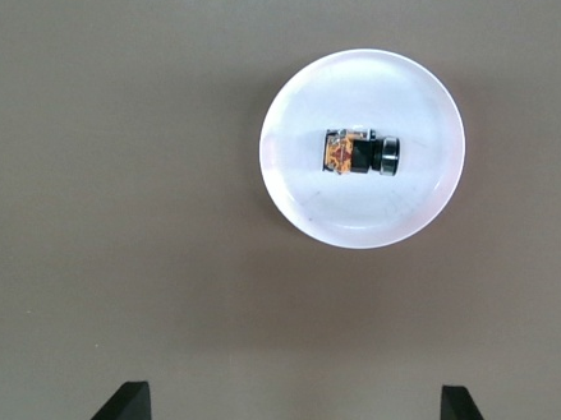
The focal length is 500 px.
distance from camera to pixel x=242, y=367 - 56 cm.
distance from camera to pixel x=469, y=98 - 43 cm.
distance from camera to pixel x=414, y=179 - 46 cm.
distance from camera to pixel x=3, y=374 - 59 cm.
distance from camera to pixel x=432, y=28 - 41 cm.
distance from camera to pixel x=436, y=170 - 45 cm.
